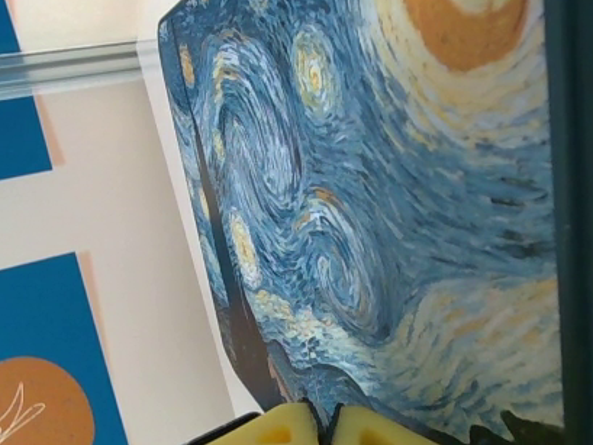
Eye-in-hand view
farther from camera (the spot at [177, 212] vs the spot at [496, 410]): the spot at [177, 212]
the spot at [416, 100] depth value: 7.0 centimeters
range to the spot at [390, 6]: 7.0 centimeters
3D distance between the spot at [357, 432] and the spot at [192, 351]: 70.5 centimeters
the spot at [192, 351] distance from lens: 75.6 centimeters
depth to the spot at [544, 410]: 6.3 centimeters
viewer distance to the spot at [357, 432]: 8.1 centimeters
